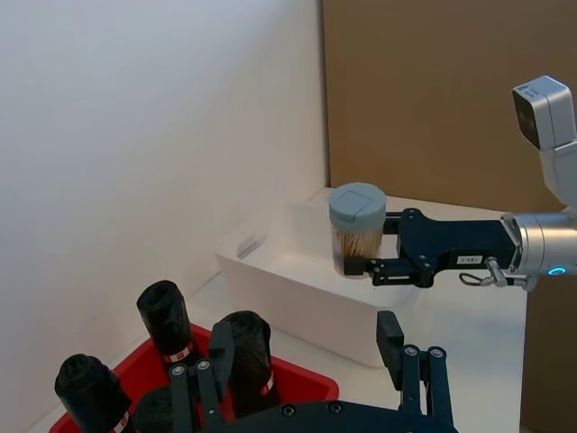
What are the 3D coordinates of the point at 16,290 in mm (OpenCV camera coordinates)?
(-300, 87, 386)

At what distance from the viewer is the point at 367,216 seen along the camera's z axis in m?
0.30

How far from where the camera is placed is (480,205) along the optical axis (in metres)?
0.81

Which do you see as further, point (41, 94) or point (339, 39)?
point (339, 39)

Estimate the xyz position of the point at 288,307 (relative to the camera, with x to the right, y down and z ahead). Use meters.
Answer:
(-0.003, 0.130, 0.481)

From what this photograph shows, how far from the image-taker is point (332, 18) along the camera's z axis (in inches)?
32.50

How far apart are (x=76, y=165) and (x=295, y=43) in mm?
543

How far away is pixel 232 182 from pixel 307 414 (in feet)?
1.88

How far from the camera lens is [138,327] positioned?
53.5cm

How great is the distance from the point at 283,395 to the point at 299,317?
4.11 inches

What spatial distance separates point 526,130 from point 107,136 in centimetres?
45.4

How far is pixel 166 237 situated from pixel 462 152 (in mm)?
647

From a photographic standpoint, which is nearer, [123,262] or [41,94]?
[41,94]

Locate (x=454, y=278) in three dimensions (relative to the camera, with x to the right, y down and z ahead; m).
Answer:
(0.281, 0.114, 0.602)

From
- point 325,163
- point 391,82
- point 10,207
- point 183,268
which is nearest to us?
point 10,207

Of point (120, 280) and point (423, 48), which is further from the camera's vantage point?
point (423, 48)

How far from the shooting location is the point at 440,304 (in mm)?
550

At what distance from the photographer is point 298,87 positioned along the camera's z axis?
2.691 ft

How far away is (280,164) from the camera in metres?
0.81

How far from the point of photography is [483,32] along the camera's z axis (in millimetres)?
685

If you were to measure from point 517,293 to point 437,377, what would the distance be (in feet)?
1.67

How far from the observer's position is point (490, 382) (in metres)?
0.42

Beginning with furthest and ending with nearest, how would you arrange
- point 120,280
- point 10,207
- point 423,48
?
point 423,48 > point 120,280 > point 10,207
